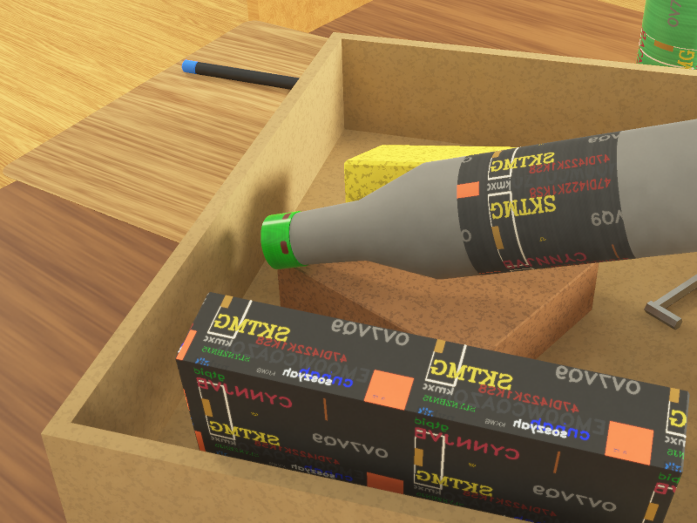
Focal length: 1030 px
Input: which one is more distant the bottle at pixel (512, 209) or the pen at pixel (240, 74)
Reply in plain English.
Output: The pen is more distant.
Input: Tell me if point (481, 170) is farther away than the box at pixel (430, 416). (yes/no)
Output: yes
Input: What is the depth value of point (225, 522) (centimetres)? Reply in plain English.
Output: Point (225, 522) sits about 42.0 cm away.
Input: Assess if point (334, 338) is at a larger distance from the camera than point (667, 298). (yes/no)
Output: no
